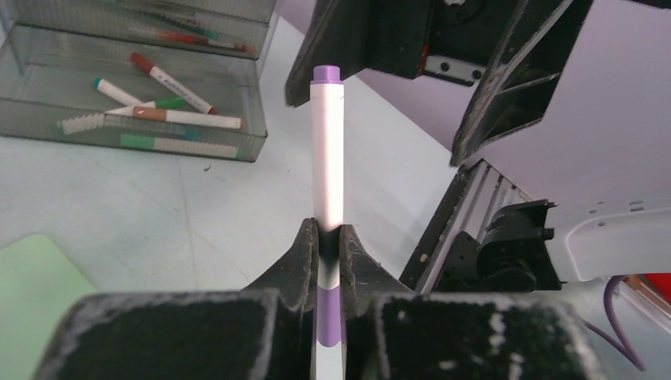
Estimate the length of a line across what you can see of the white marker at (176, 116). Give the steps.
True size ≈ 12.0 cm
Edge pixels: (133, 111), (244, 124)
Size in the image = √((244 - 133)² + (124 - 111)²) = 112 px
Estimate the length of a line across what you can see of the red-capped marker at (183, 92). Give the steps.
True size ≈ 12.2 cm
Edge pixels: (131, 54), (214, 114)
Size in the image = √((214 - 131)² + (114 - 54)²) = 102 px
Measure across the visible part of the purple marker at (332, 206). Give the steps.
True size ≈ 1.2 cm
Edge pixels: (313, 206), (343, 206)
Size in the image = 343 - 313 = 30 px
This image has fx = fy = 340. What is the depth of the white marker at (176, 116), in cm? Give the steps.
Distance from the camera = focal length · true size / size in the image = 340 · 12.0 / 112 = 36.4 cm
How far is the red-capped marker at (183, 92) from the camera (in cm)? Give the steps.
Distance from the camera = focal length · true size / size in the image = 340 · 12.2 / 102 = 40.7 cm
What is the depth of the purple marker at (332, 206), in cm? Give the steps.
Distance from the camera = focal length · true size / size in the image = 340 · 1.2 / 30 = 13.6 cm
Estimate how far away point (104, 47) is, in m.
0.379
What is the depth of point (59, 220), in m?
0.291
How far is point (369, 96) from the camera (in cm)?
61.3
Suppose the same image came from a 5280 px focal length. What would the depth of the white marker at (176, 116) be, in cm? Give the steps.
Distance from the camera = focal length · true size / size in the image = 5280 · 12.0 / 112 = 565.7 cm
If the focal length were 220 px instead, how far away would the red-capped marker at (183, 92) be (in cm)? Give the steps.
Distance from the camera = focal length · true size / size in the image = 220 · 12.2 / 102 = 26.3 cm
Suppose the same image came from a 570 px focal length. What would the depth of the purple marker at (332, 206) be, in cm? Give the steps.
Distance from the camera = focal length · true size / size in the image = 570 · 1.2 / 30 = 22.8 cm
